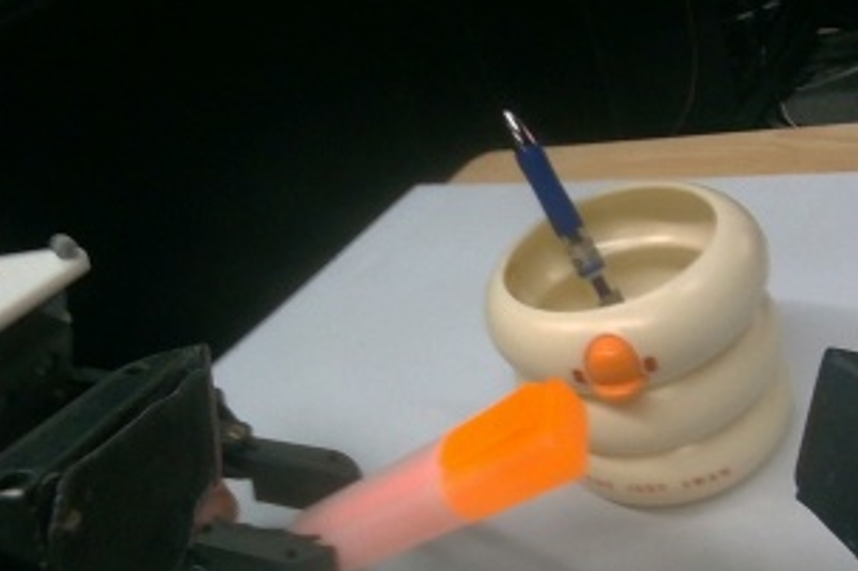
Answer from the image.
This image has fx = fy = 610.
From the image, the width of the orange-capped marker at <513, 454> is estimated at two centimetres.
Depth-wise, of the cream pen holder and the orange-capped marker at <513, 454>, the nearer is the orange-capped marker.
